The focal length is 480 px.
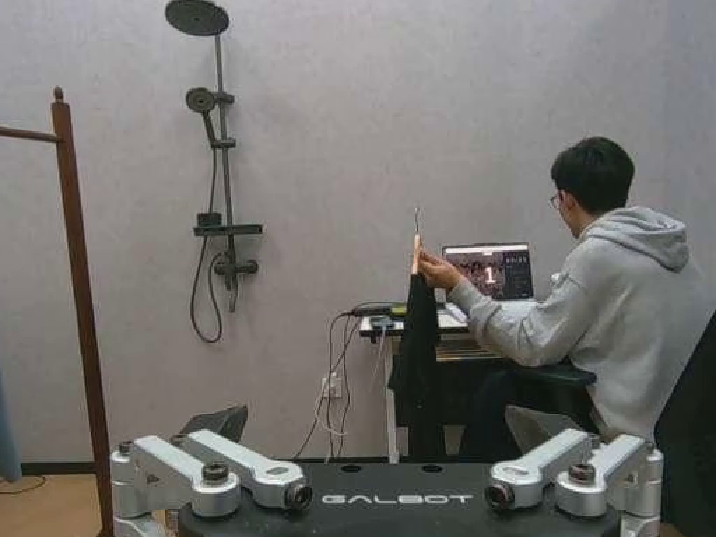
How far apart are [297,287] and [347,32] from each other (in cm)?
112.1

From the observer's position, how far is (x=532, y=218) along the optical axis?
2.112m

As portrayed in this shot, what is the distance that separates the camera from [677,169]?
1.975 m

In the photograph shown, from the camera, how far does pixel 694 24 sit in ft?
6.098

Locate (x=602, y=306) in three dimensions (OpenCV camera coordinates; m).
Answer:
(0.579, 0.091, 1.151)

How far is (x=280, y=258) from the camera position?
2.180 meters

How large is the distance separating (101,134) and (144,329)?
89.7 centimetres

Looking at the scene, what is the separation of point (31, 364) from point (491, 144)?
2.346 metres

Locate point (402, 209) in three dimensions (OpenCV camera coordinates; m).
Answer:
(0.196, -0.261, 2.136)

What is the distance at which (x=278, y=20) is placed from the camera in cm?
208.7

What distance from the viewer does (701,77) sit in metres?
1.809

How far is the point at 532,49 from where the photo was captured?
2.052 meters

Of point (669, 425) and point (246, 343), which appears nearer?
point (669, 425)

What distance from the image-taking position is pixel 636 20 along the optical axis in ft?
6.627

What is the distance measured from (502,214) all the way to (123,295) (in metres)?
1.745

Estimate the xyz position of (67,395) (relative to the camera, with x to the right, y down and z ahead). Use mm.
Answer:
(-1372, 600, 2293)

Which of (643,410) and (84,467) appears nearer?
(643,410)

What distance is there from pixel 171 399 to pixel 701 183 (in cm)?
238.4

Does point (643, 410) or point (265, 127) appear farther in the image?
point (265, 127)

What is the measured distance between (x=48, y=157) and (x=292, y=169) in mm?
1111

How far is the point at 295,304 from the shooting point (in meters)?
2.195
